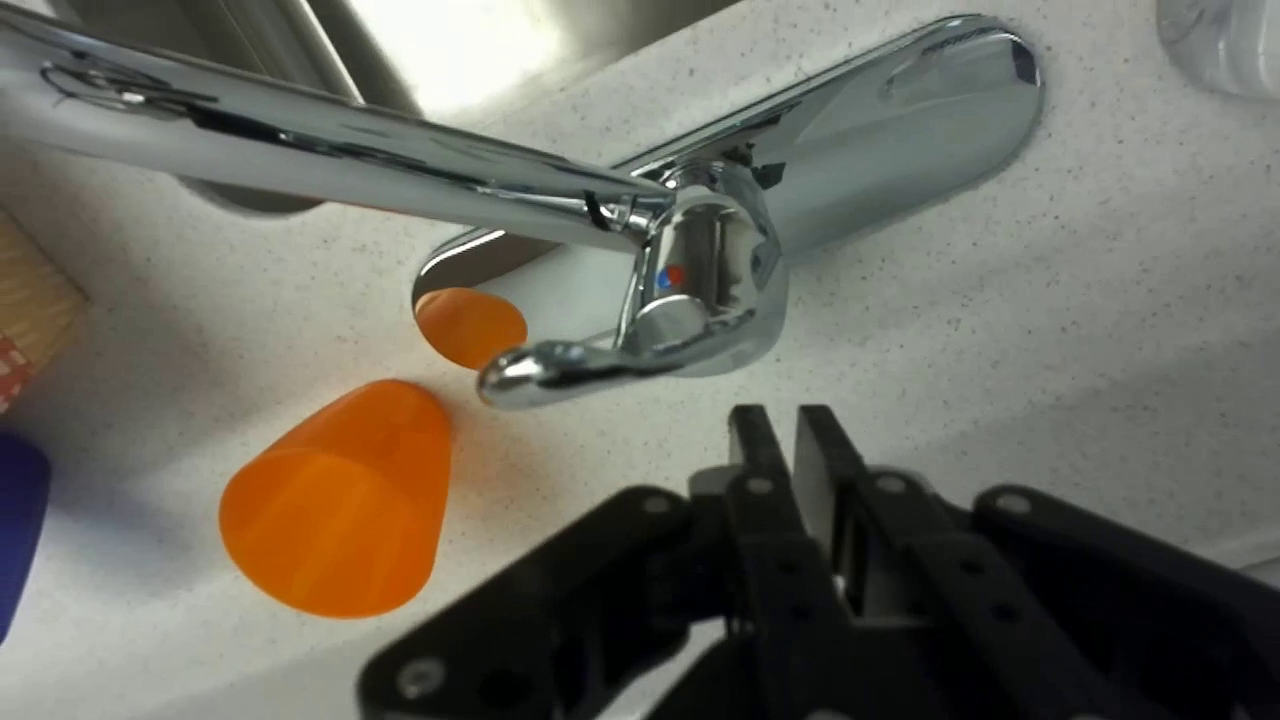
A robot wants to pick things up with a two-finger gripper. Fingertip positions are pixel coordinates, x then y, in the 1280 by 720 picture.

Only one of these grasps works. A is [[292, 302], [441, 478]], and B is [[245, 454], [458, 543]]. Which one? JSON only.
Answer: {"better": "B", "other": "finger_hits_object"}

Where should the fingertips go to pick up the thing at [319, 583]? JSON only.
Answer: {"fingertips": [[248, 443], [451, 552]]}

